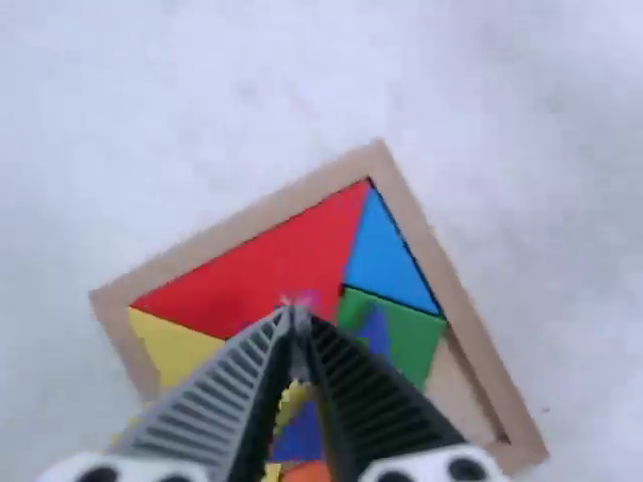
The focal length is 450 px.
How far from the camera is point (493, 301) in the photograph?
15.8 cm

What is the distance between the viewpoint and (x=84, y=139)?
0.16m

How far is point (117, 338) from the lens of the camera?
15.8 centimetres

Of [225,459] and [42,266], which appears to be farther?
[42,266]

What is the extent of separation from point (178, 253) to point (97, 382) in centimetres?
5.9

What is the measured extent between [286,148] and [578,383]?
13.0 cm

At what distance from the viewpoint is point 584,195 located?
0.15 m

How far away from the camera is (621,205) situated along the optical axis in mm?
154

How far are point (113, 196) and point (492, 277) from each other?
13.7 centimetres

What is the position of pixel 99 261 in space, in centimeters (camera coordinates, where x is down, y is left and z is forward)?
(0.7, 8.0, 16.5)

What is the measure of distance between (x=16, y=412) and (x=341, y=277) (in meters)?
0.13

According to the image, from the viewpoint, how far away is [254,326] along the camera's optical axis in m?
0.12

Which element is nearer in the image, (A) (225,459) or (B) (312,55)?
(A) (225,459)

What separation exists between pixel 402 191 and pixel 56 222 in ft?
0.41

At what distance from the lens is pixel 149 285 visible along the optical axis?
156 mm

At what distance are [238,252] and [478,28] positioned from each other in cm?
11.0

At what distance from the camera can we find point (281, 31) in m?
0.16

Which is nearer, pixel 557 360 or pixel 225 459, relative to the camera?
pixel 225 459

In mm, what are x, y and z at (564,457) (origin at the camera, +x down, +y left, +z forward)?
(75, -85, 159)

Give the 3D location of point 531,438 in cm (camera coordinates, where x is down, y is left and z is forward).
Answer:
(6.6, -7.0, 15.2)

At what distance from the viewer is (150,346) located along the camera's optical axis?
15.7 cm
